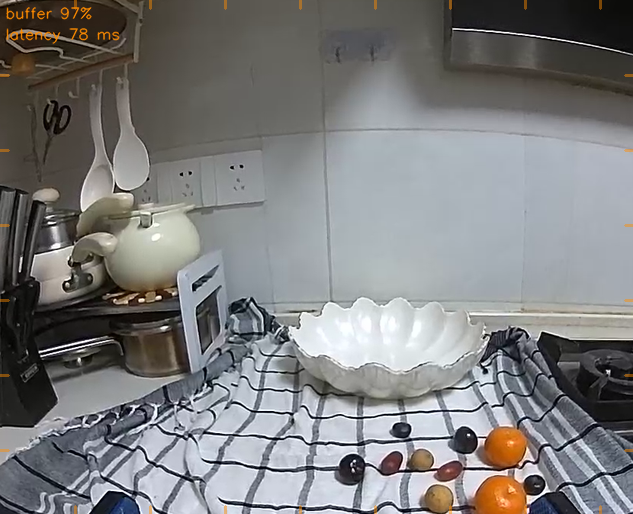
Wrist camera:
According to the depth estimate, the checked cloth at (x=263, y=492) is 40.7 centimetres from the camera.
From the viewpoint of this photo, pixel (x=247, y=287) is 84.1 centimetres away.
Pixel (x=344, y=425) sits 52.5 centimetres from the camera.
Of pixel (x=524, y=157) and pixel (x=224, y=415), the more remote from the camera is pixel (x=524, y=157).
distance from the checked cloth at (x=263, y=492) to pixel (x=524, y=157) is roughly 65.6 centimetres
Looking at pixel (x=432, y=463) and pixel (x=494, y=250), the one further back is pixel (x=494, y=250).
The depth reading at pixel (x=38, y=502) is 38.2 centimetres.
